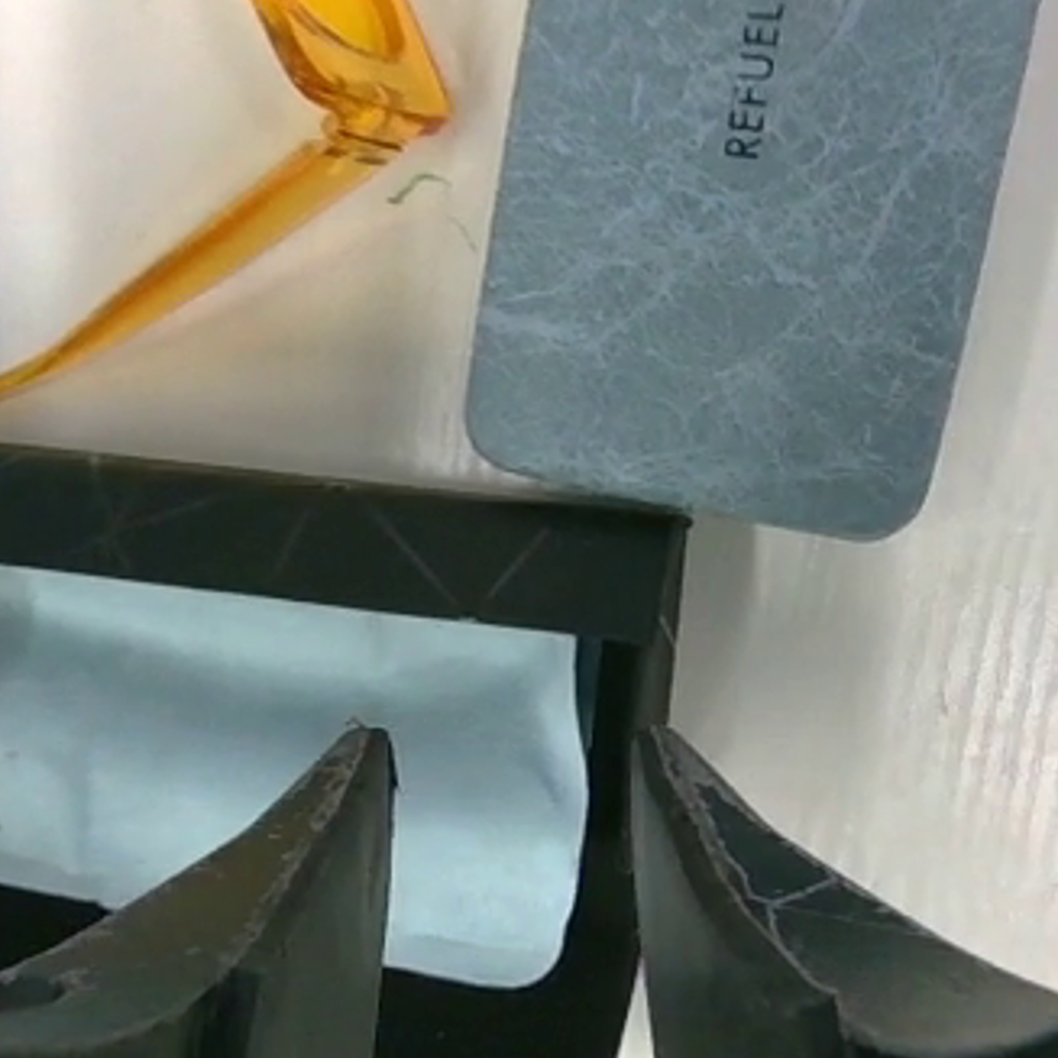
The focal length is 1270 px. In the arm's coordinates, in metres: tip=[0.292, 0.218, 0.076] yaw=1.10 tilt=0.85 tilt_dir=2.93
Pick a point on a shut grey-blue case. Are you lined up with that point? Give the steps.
Shut grey-blue case: at (771, 153)
Going straight down, the gripper lands at: (603, 692)
Error right in the image: about 0.027 m
Error up in the image: about 0.075 m
Image right, in the arm's axes = (cos(yaw), sin(yaw)) = (cos(1.10), sin(1.10)) = (0.454, 0.891)
Image up, in the arm's axes = (-sin(yaw), cos(yaw)) = (-0.891, 0.454)
Move = error right * image right + error up * image up = 0.027 * (0.454, 0.891) + 0.075 * (-0.891, 0.454) = (-0.055, 0.058) m
New position = tip + move = (0.292, 0.218) + (-0.055, 0.058) = (0.237, 0.276) m
Distance to move = sqrt((-0.055)^2 + 0.058^2) = 0.080 m
Lined up (within 0.02 m)? 0.080 >= 0.02, so no
